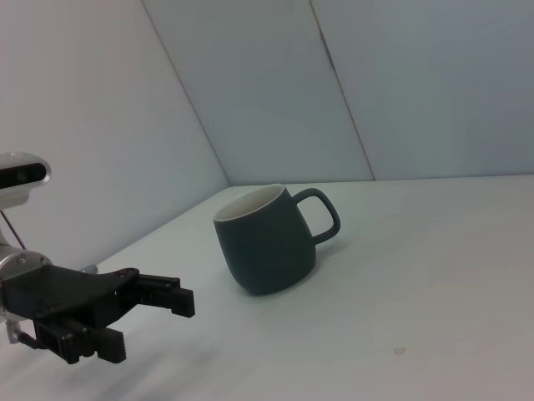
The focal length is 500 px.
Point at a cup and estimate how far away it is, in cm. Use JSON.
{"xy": [268, 241], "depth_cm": 47.9}
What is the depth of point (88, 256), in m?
0.835
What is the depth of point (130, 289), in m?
0.394
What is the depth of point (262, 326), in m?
0.448
